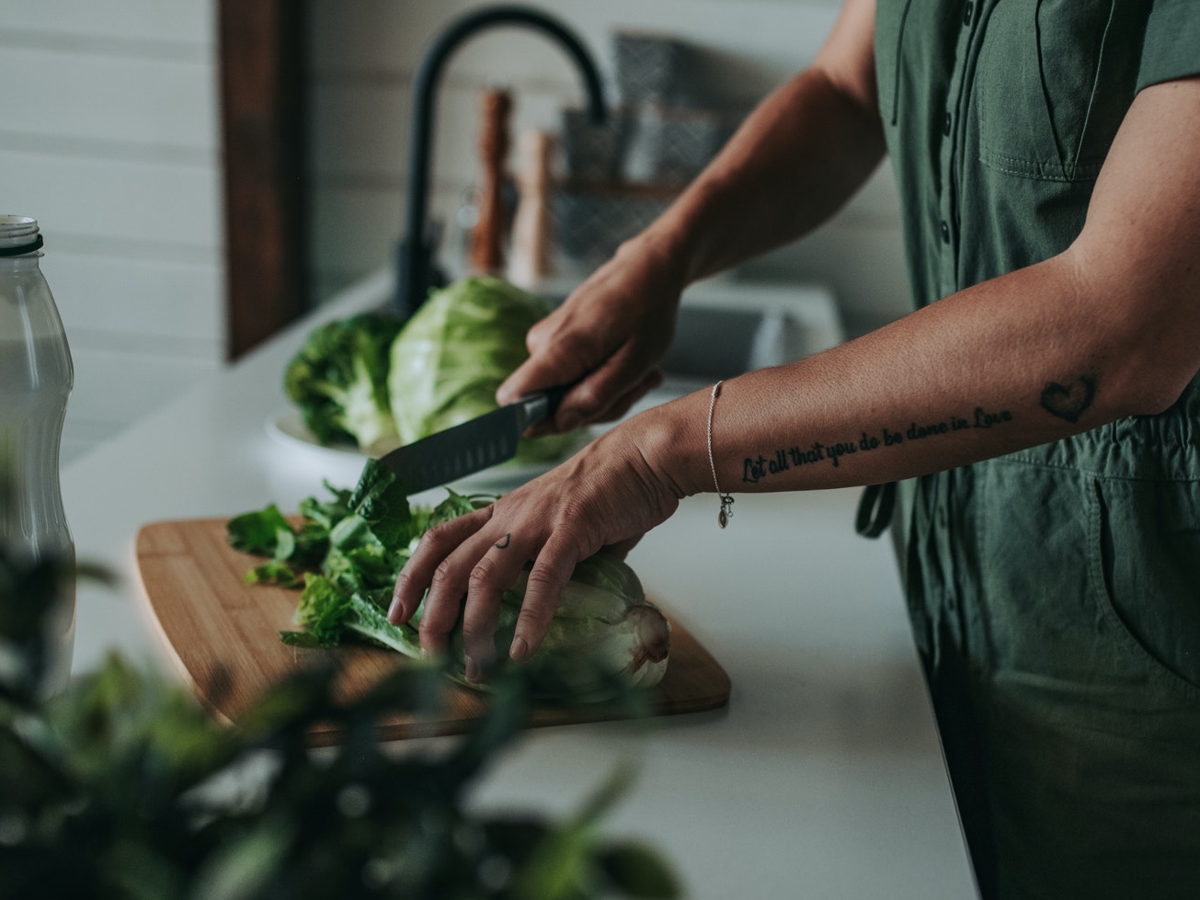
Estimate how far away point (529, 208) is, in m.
2.135
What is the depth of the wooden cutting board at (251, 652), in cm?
89.3
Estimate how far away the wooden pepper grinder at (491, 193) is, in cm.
208.8
